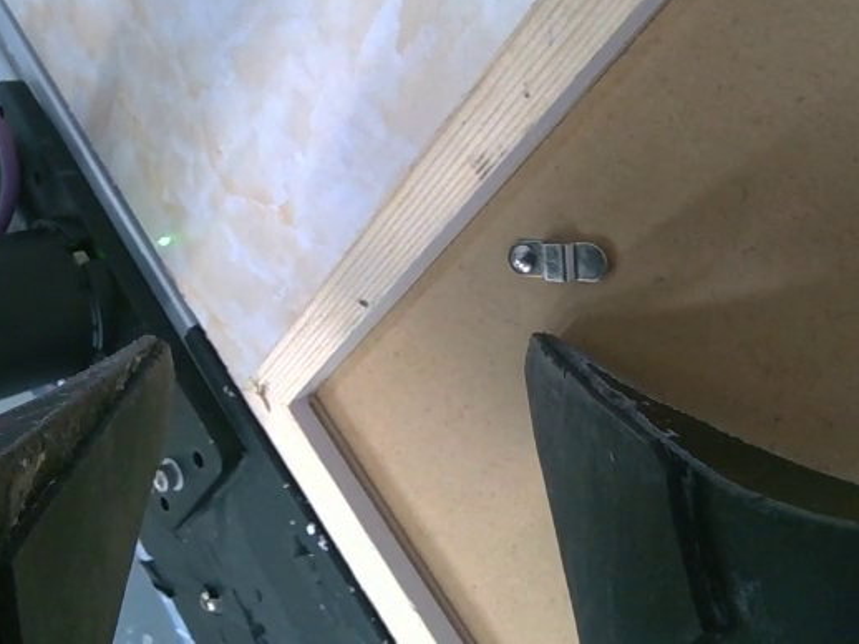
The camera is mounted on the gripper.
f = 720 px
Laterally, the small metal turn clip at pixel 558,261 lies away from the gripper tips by 4 cm to the right.
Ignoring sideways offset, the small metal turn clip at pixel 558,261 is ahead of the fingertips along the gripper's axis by 1 cm.
